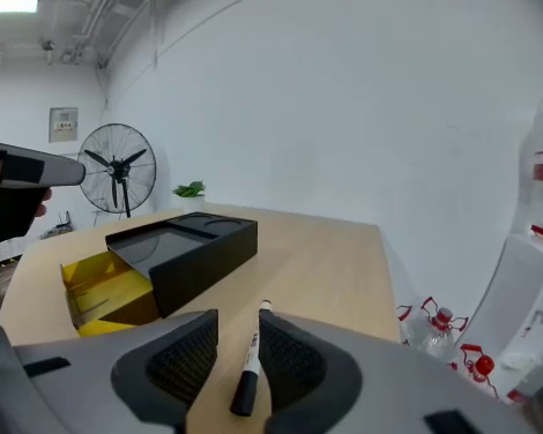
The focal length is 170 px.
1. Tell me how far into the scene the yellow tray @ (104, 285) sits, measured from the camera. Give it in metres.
Roughly 0.202 m.
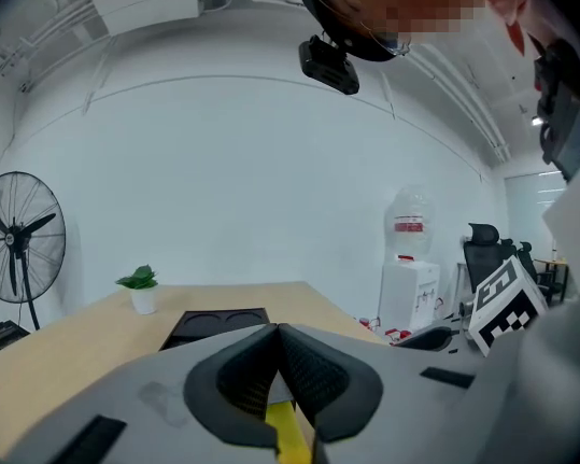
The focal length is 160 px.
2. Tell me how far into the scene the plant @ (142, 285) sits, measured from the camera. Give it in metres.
Roughly 0.360 m.
